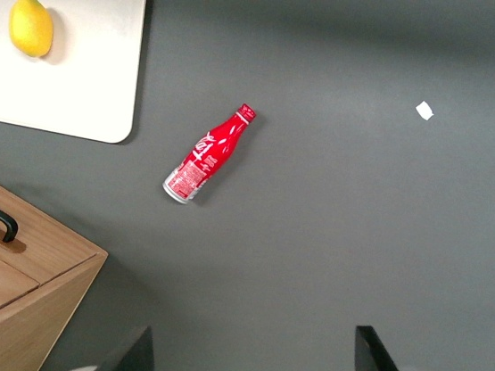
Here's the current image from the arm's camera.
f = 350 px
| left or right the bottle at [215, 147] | left |
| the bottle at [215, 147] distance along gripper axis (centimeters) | 39.6 |
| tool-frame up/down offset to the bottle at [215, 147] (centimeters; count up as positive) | +10.7 |
